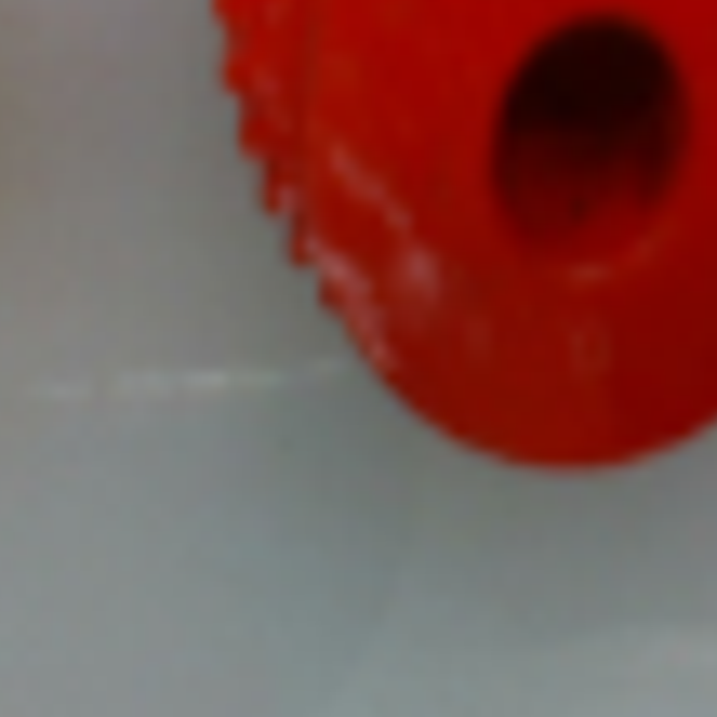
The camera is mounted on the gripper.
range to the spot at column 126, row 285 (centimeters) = 23.5
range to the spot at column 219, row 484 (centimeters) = 25.2
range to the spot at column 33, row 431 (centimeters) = 25.2
